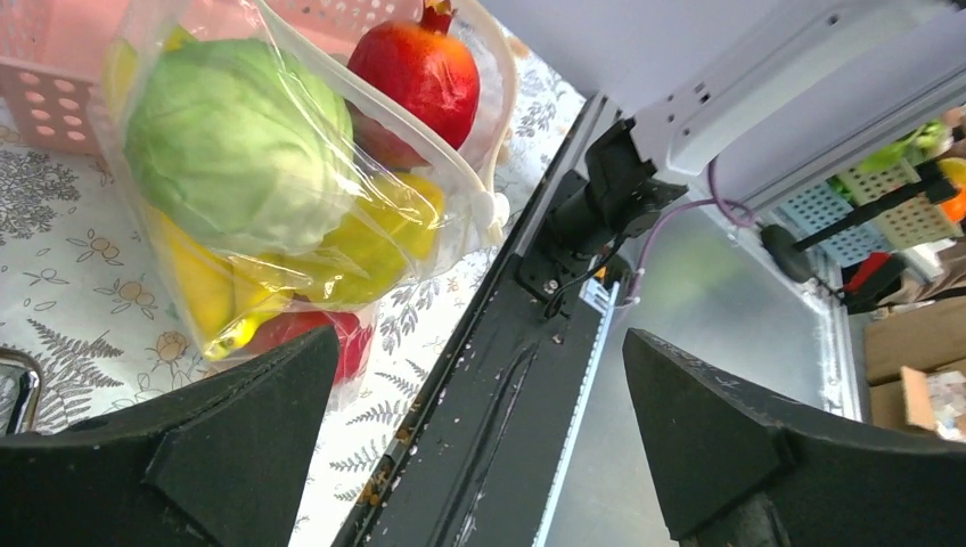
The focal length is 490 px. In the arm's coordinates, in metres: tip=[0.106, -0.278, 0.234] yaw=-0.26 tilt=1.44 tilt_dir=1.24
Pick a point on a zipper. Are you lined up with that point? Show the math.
Zipper: at (451, 169)
Going straight down, the gripper lands at: (307, 464)
Offset right in the picture ≈ 0.004 m
Offset up in the picture ≈ 0.101 m
Picture right, in the arm's axes = (cos(yaw), sin(yaw)) = (cos(-0.26), sin(-0.26)) = (0.966, -0.257)
Picture up, in the arm's axes = (-sin(yaw), cos(yaw)) = (0.257, 0.966)
Move = offset right × picture right + offset up × picture up = 0.004 × (0.966, -0.257) + 0.101 × (0.257, 0.966) = (0.030, 0.097) m
Goal = tip + move = (0.106, -0.278) + (0.030, 0.097) = (0.136, -0.181) m
Length of the move = √(0.030² + 0.097²) = 0.102 m
Lined up (within 0.02 m)? 0.102 ≥ 0.02, so no
